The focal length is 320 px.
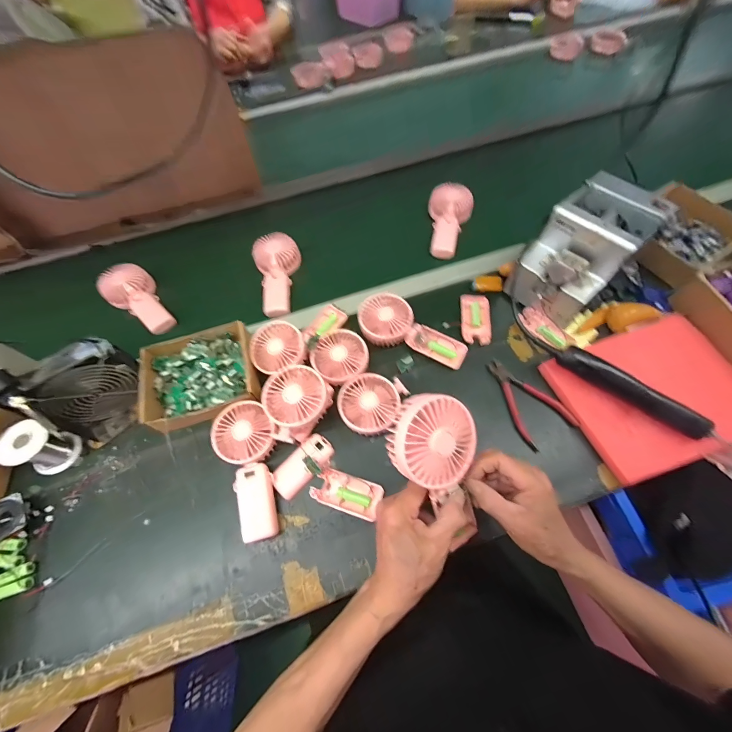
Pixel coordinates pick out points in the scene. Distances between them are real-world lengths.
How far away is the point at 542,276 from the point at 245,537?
570 millimetres

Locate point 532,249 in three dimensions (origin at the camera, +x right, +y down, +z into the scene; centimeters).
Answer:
(27.1, -19.0, 52.5)

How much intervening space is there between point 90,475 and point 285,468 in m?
0.300

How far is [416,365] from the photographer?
0.531 metres

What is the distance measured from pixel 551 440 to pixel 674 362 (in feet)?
0.826

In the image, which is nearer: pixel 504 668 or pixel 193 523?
pixel 504 668

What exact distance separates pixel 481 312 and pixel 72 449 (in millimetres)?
690

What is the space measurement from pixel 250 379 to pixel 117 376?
192 mm

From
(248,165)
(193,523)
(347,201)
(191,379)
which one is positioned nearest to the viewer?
(193,523)

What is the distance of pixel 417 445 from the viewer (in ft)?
0.979

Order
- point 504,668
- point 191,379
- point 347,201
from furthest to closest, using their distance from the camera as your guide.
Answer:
point 347,201
point 191,379
point 504,668

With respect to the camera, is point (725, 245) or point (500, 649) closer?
point (500, 649)

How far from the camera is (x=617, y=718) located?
321 millimetres

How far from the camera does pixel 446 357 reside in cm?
52.7

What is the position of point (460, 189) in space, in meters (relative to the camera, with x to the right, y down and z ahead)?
(0.191, -0.358, 0.651)

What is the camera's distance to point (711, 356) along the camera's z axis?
19.32 inches

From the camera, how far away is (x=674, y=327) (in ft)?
1.644

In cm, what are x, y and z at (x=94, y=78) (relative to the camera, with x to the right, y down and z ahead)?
(-48.5, -51.4, 57.5)

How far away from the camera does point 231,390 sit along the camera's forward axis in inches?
19.54

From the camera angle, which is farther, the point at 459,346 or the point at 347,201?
the point at 347,201

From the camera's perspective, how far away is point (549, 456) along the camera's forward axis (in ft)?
1.512

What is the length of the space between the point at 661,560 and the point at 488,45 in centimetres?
149.3

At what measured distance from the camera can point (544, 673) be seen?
1.168ft
